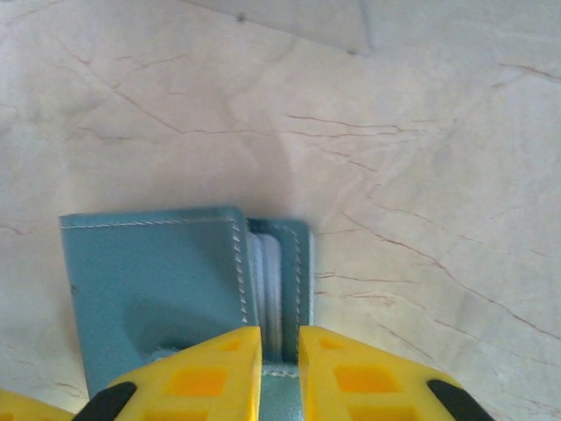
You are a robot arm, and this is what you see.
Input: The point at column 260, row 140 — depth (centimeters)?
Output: 10.6
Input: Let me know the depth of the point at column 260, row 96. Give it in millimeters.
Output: 104
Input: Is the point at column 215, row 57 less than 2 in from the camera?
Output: No.
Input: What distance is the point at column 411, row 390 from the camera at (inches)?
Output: 2.4
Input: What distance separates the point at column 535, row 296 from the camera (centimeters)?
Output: 8.9
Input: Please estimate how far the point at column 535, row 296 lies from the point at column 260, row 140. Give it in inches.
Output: 3.3
